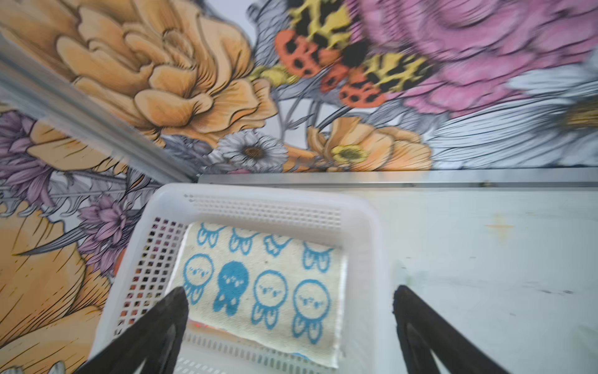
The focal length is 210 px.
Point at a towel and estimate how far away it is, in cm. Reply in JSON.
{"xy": [262, 283], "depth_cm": 30.0}
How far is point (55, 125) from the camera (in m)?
0.272
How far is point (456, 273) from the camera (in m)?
0.293
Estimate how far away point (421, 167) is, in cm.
36.6
